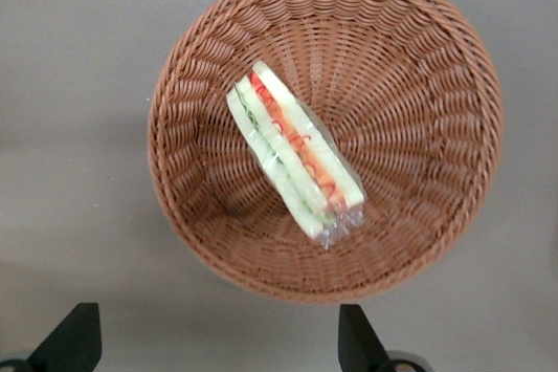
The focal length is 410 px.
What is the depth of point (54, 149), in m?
0.399
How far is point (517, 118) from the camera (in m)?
0.380
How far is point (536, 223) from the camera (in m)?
0.414
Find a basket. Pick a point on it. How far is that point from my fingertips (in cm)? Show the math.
Where the fingertips would meet: at (222, 309), depth: about 16.3 cm
Basket: at (408, 80), depth: about 35.6 cm
Ahead = object depth - fingertip depth = 35.6 - 16.3 = 19.3 cm
Right of the fingertips: about 14.9 cm
Down from the fingertips: about -14.0 cm
Total distance = sqrt(ahead^2 + right^2 + down^2) = sqrt(19.3^2 + 14.9^2 + (-14.0)^2) = 28.1 cm
